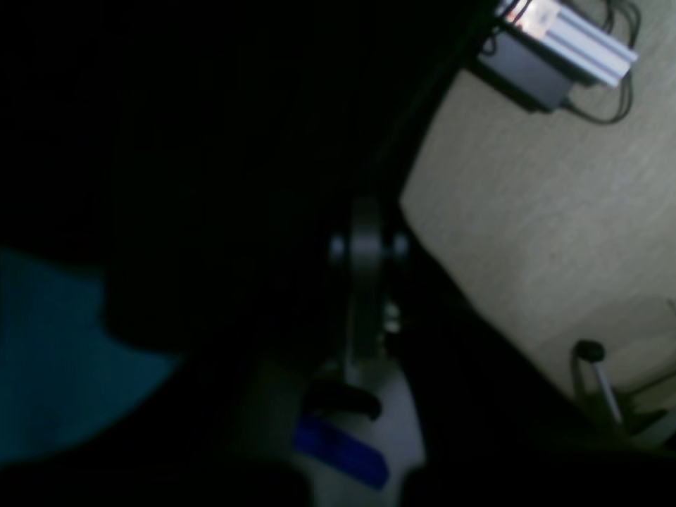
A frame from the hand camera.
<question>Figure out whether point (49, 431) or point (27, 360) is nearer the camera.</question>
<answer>point (27, 360)</answer>
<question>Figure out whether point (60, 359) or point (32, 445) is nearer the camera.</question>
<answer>point (60, 359)</answer>
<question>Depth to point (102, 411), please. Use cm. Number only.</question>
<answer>15.4</answer>
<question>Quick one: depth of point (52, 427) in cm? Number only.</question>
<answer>15.9</answer>
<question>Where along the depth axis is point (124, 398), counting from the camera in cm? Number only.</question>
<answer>15.0</answer>
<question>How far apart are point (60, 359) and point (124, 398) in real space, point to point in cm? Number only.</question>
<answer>2.6</answer>
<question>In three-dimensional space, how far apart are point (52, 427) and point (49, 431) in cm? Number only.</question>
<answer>0.4</answer>
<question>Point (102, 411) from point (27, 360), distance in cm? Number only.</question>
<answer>3.3</answer>
